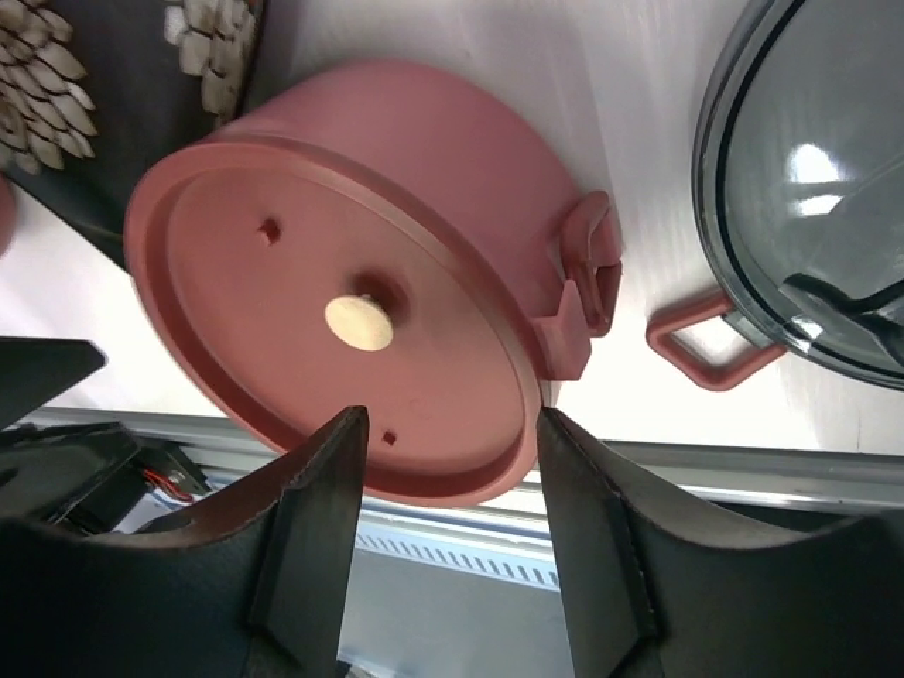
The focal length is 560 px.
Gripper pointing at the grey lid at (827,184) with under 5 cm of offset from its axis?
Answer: no
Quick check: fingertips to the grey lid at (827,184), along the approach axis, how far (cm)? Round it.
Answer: 4
